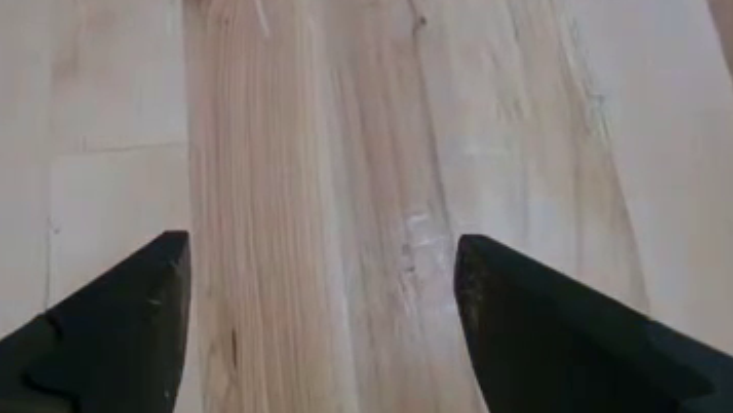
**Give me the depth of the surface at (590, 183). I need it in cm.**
21.7 centimeters

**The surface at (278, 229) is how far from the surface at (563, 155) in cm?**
9.1 centimeters

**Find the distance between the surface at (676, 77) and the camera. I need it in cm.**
22.9 centimeters

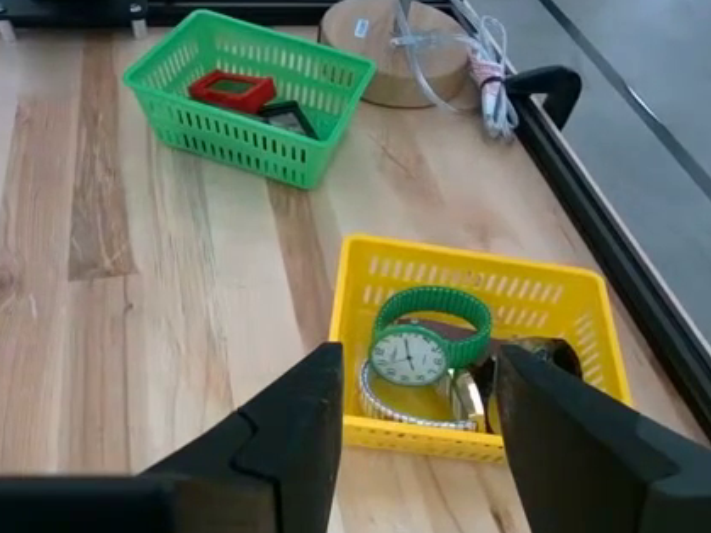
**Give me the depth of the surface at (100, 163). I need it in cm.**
40.3 centimeters

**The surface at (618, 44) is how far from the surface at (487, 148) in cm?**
260.2 centimeters

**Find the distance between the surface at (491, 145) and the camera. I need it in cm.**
47.6 centimeters

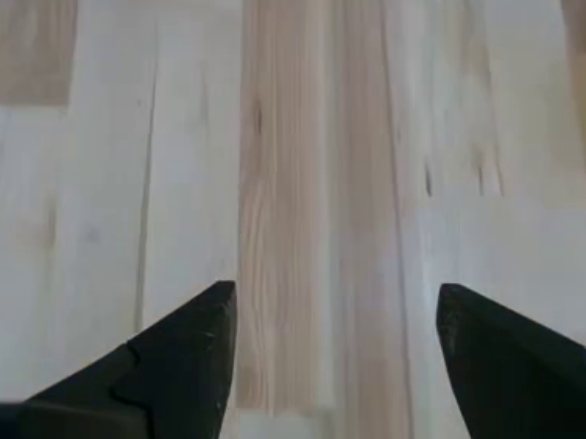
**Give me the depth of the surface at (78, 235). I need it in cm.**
24.0 centimeters

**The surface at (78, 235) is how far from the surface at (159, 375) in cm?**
19.4 centimeters

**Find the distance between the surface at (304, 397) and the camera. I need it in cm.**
22.6 centimeters

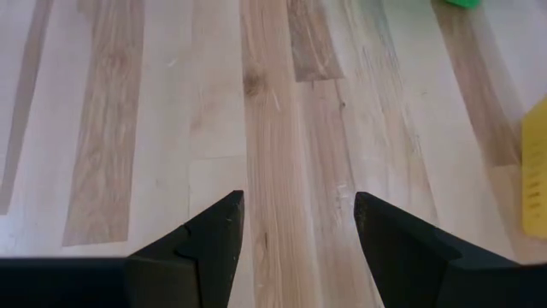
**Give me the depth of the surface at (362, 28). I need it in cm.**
24.4 centimeters

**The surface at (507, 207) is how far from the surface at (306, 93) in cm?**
16.6 centimeters

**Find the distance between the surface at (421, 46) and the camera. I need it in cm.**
23.7 centimeters

